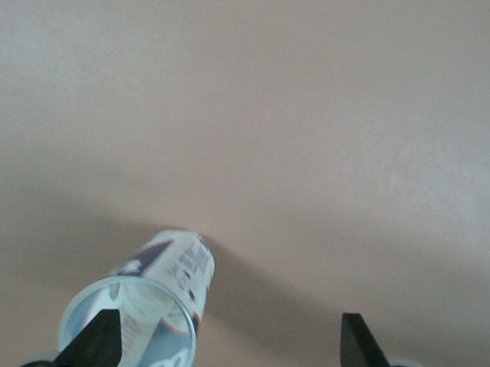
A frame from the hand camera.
**Project the fingertip-to-can near column 148, row 282 vector onto the approach axis: how long is it? Use a full sentence.**
The along-axis distance from the fingertips to the can near column 148, row 282 works out to 0.077 meters.

**Estimate the left/right move needed to align the gripper with the can near column 148, row 282. Use a full sentence.**
In the left-right direction, the can near column 148, row 282 is displaced from the claw by 0.059 meters to the left.

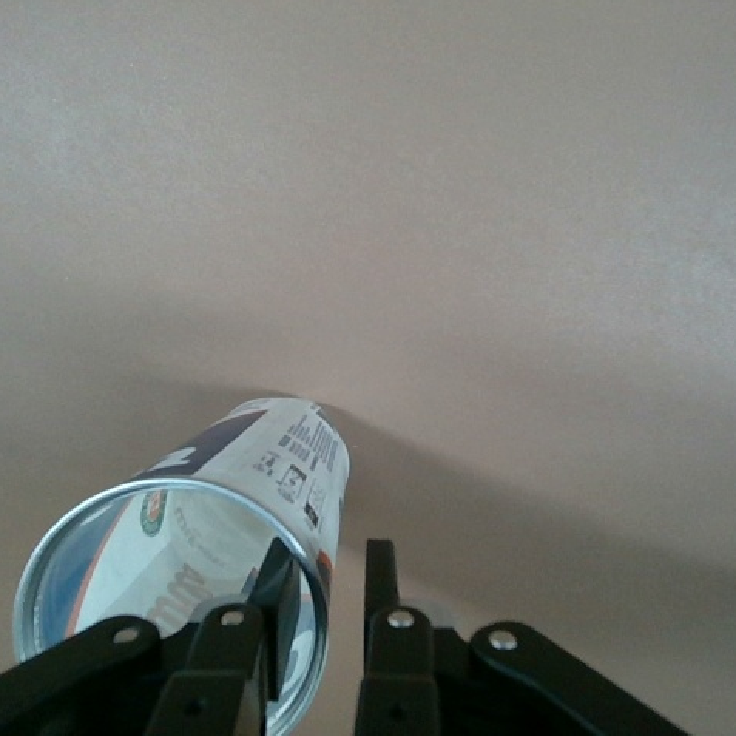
**Project the fingertip-to-can near column 176, row 539 vector onto the approach axis: how long is it? Use a full sentence.**
The along-axis distance from the fingertips to the can near column 176, row 539 works out to 0.058 meters.

**Estimate the left/right move needed to align the gripper with the can near column 176, row 539. Use a full sentence.**
In the left-right direction, the can near column 176, row 539 is displaced from the claw by 0.062 meters to the left.

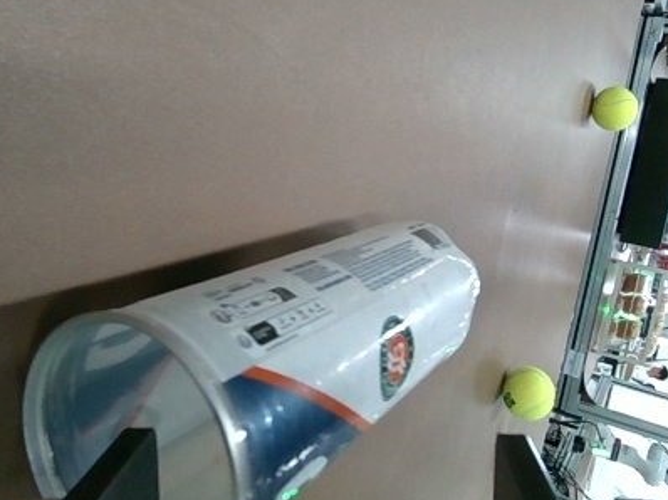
**Project the fingertip-to-can near column 255, row 369 vector onto the approach axis: how long is it? Use a full sentence.**
The along-axis distance from the fingertips to the can near column 255, row 369 works out to 0.014 meters.

**Estimate the left/right move needed to align the gripper with the can near column 255, row 369. Use a full sentence.**
In the left-right direction, the can near column 255, row 369 is displaced from the claw by 0.020 meters to the left.

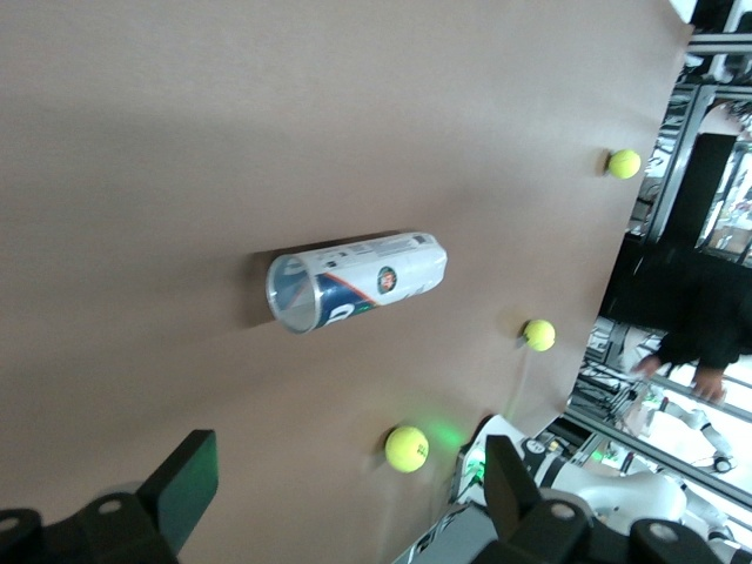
**Project the fingertip-to-can near column 317, row 288 vector onto the approach axis: how long is it? Use a full sentence.**
The along-axis distance from the fingertips to the can near column 317, row 288 works out to 0.248 meters.

**Estimate the left/right move needed to align the gripper with the can near column 317, row 288. Use a full sentence.**
In the left-right direction, the can near column 317, row 288 is displaced from the claw by 0.045 meters to the left.

